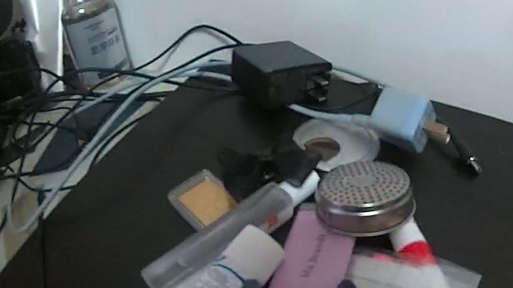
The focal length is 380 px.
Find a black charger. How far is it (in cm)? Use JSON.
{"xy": [280, 73], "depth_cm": 25.9}
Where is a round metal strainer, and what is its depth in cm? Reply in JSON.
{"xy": [363, 195], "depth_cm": 18.7}
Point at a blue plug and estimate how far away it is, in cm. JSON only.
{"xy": [402, 117], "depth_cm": 22.6}
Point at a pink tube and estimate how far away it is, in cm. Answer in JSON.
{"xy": [308, 275], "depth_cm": 15.9}
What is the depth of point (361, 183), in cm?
19.5
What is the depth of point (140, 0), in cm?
37.0
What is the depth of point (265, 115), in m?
0.285
